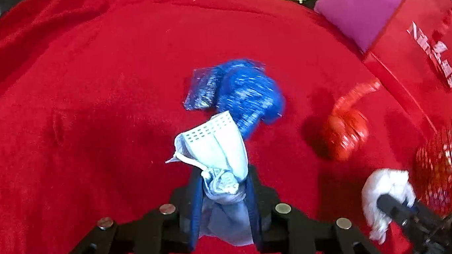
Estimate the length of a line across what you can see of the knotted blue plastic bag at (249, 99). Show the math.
Physical span ≈ 11.1 cm
Opposite edges: (194, 71), (281, 116)
Span in pixels = sqrt((281 - 194)^2 + (116 - 71)^2) = 98 px
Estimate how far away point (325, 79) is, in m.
0.332
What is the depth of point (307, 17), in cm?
54.1
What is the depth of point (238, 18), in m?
0.396
